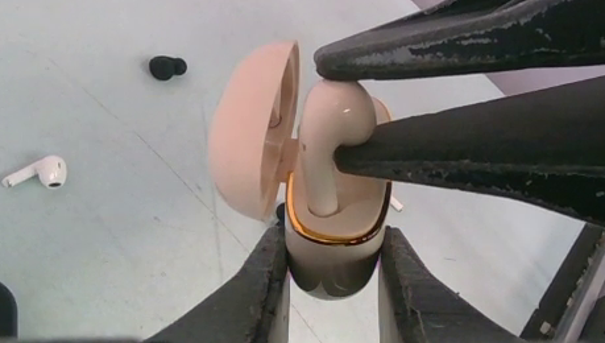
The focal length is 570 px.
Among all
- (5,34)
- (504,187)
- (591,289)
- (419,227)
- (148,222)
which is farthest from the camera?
(591,289)

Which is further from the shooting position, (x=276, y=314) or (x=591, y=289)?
(x=591, y=289)

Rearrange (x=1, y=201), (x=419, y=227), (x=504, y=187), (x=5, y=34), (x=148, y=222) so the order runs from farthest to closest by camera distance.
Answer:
1. (x=419, y=227)
2. (x=5, y=34)
3. (x=148, y=222)
4. (x=1, y=201)
5. (x=504, y=187)

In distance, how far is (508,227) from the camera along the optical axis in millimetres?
507

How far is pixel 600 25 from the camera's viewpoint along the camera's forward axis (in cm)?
7.5

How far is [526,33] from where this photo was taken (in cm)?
8.2

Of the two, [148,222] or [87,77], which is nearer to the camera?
[148,222]

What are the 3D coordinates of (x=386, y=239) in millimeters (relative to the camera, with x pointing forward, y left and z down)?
(133, -20, 16)

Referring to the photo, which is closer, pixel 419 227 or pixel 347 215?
pixel 347 215

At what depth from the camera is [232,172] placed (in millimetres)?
113

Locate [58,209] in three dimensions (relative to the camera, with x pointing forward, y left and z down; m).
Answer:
(0.324, 0.134, 0.021)

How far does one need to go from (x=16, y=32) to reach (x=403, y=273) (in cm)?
36.2

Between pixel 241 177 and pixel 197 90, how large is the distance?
329 mm

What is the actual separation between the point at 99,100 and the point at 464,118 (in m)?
0.319

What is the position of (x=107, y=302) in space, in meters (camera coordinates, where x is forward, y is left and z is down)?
(0.305, 0.101, 0.069)

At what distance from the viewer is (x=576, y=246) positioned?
0.545 metres

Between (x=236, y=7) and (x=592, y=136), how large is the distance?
1.505 feet

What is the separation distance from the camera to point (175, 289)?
327 millimetres

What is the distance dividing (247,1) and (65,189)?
26.9 centimetres

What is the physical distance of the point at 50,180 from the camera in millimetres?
325

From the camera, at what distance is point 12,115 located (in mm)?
347

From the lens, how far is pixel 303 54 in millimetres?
518

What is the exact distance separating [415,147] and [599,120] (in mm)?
33
